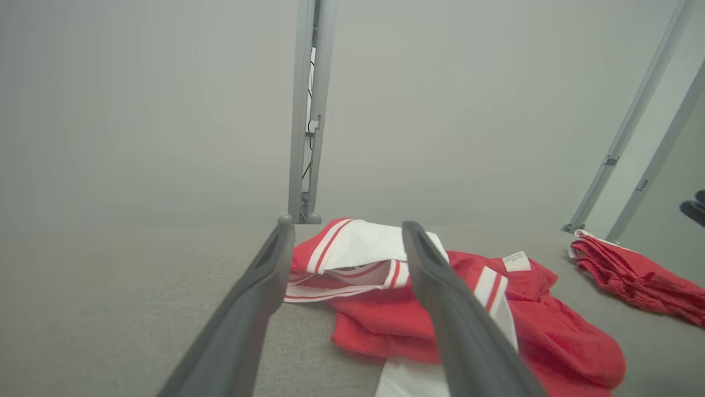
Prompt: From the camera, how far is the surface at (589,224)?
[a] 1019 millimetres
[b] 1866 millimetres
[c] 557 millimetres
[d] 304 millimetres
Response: [a]

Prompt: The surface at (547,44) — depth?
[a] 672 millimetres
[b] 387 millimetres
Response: [a]

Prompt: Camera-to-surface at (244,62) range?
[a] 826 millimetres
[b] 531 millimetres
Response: [b]

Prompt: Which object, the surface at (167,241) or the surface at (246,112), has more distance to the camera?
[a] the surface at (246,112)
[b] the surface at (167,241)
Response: [a]

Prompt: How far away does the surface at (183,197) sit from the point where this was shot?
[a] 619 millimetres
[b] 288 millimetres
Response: [a]

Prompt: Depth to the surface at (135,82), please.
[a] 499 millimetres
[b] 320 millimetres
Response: [a]

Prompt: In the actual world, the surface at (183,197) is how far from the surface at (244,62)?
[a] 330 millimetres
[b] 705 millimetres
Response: [a]

